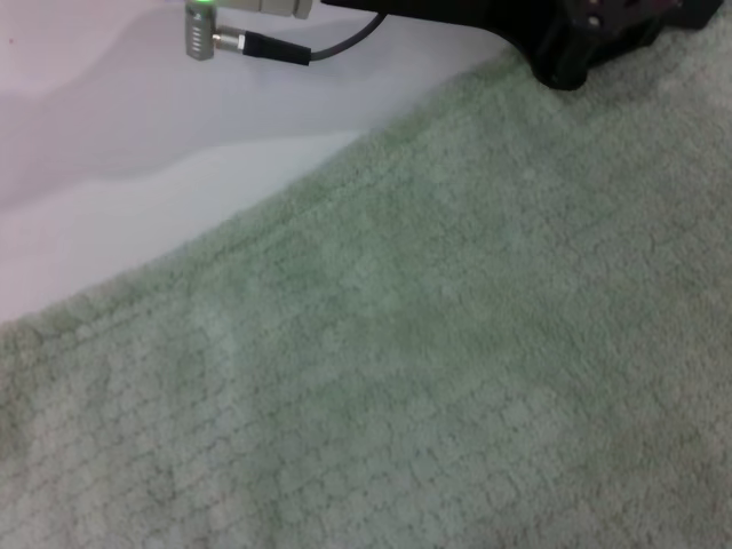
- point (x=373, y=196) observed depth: 253 mm
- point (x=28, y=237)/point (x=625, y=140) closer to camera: Point (x=625, y=140)
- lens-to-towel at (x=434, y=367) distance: 225 mm
